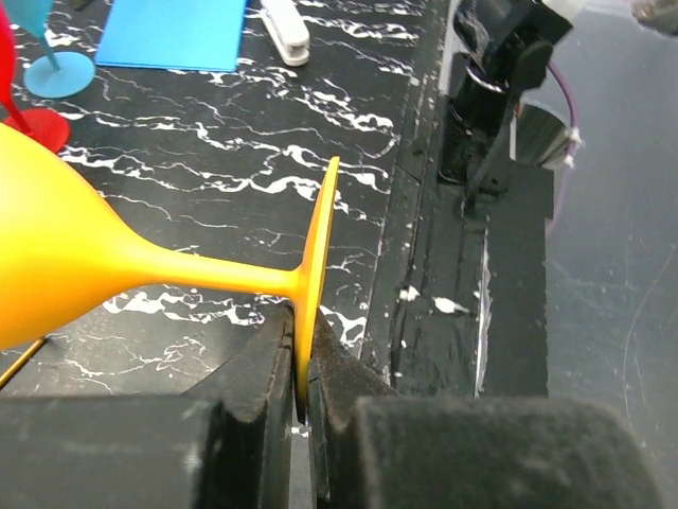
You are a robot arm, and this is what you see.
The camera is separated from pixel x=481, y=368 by 370 millimetres.
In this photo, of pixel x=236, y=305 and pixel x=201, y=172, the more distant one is pixel x=201, y=172.
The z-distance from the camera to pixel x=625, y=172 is 496 millimetres.
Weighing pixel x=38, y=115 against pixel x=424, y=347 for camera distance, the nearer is pixel x=424, y=347.
